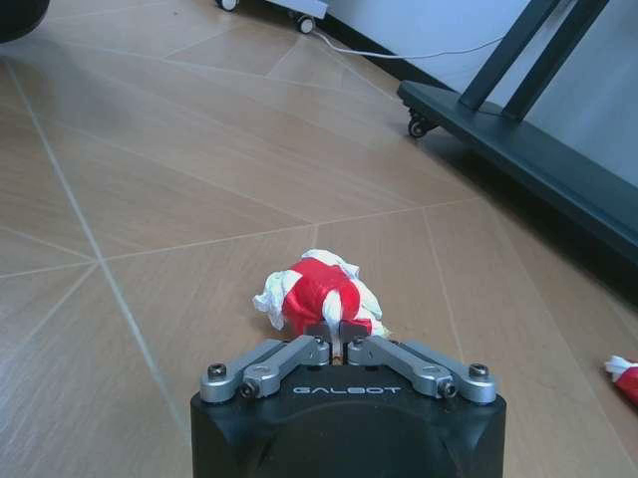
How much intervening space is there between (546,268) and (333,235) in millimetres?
334

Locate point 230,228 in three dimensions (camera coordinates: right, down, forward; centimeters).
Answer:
(-7.1, -1.1, 33.5)

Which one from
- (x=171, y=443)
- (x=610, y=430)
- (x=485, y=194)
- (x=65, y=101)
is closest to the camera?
(x=171, y=443)

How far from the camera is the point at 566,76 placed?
0.91 m

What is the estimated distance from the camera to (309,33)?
127.5 cm

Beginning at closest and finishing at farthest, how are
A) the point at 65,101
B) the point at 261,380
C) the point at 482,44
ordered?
1. the point at 261,380
2. the point at 65,101
3. the point at 482,44

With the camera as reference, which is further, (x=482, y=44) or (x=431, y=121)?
(x=482, y=44)

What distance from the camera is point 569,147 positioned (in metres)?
0.88

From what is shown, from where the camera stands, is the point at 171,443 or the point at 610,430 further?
the point at 610,430

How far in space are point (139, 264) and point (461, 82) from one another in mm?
1082

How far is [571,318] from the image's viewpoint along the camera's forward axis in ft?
1.46

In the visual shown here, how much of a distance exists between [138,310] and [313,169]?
0.985ft

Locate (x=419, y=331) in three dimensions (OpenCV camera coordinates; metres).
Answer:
(0.088, 0.075, 0.326)

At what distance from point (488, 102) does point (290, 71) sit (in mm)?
491

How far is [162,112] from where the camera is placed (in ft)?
1.50

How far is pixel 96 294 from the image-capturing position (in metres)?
0.24

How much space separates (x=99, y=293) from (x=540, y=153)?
0.73 meters

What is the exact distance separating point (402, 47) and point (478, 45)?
246mm

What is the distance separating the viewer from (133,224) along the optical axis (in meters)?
0.29

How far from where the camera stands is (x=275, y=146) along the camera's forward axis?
497mm

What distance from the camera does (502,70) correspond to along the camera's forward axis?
2.368 ft

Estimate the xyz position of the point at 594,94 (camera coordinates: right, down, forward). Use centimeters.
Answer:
(63.5, -33.5, 87.4)

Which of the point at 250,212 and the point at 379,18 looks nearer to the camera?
the point at 250,212
